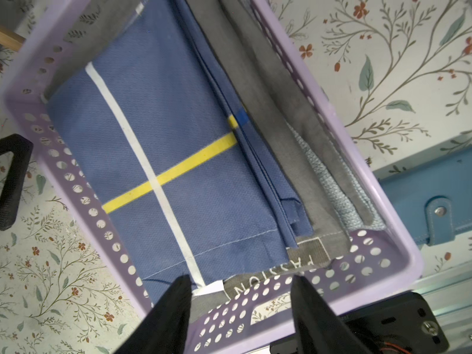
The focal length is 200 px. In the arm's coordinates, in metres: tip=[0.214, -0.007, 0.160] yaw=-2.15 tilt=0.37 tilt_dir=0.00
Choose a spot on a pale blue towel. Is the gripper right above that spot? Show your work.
Pale blue towel: pixel (336, 189)
Going straight down, the gripper lands at: (263, 227)
Error right in the image ≈ 0.058 m
Error up in the image ≈ 0.028 m
Image right, in the arm's axes = (cos(yaw), sin(yaw)) = (cos(-2.15), sin(-2.15)) = (-0.547, -0.837)
Image up, in the arm's axes = (-sin(yaw), cos(yaw)) = (0.837, -0.547)
Move = error right · image right + error up · image up = 0.058 · (-0.547, -0.837) + 0.028 · (0.837, -0.547) = (-0.008, -0.064) m
Target = tip + move = (0.214, -0.007) + (-0.008, -0.064) = (0.206, -0.071) m
Distance to move = √((-0.008)² + (-0.064)²) = 0.064 m
Lined up (within 0.02 m)? 0.064 ≥ 0.02, so no
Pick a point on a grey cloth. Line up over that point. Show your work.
Grey cloth: pixel (274, 92)
Going straight down, the gripper lands at: (263, 227)
Error right in the image ≈ 0.006 m
Error up in the image ≈ 0.099 m
Image right, in the arm's axes = (cos(yaw), sin(yaw)) = (cos(-2.15), sin(-2.15)) = (-0.547, -0.837)
Image up, in the arm's axes = (-sin(yaw), cos(yaw)) = (0.837, -0.547)
Move = error right · image right + error up · image up = 0.006 · (-0.547, -0.837) + 0.099 · (0.837, -0.547) = (0.080, -0.059) m
Target = tip + move = (0.214, -0.007) + (0.080, -0.059) = (0.294, -0.066) m
Distance to move = √(0.080² + (-0.059)²) = 0.099 m
Lined up to begin with (within 0.02 m)? 0.099 ≥ 0.02, so no
